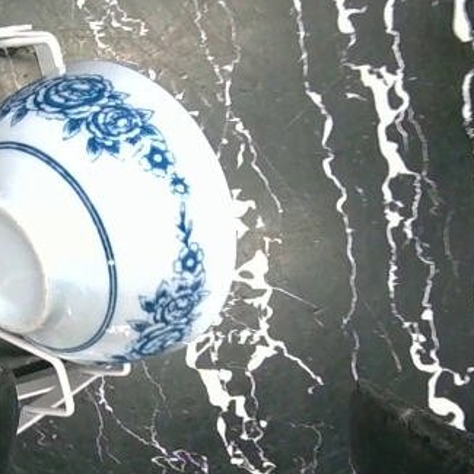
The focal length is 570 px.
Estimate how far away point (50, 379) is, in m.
0.298
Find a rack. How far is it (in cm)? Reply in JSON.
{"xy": [45, 393], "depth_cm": 30.2}
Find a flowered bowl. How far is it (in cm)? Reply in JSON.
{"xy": [95, 223], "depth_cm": 17.2}
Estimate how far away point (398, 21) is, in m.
0.292
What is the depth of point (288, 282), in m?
0.322
